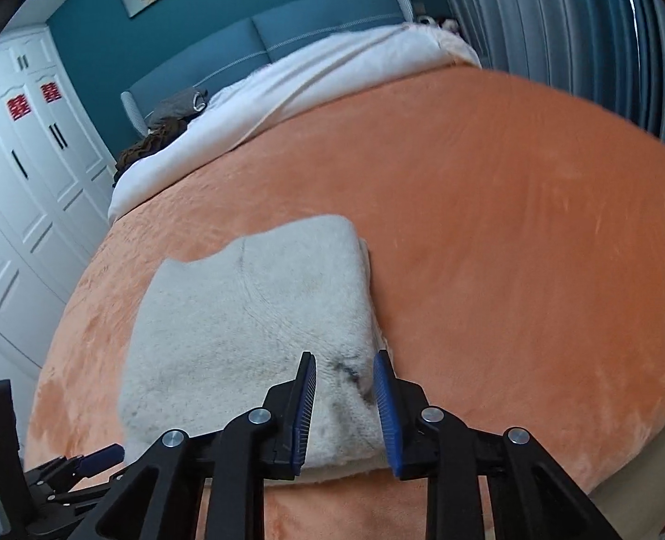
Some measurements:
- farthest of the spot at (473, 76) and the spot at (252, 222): The spot at (473, 76).
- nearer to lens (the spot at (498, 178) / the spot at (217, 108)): The spot at (498, 178).
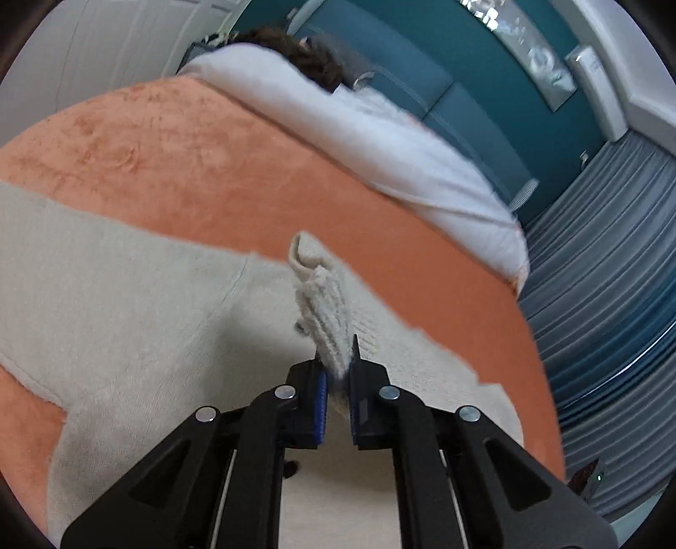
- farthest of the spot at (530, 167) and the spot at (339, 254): The spot at (530, 167).
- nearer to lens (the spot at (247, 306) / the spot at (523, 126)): The spot at (247, 306).
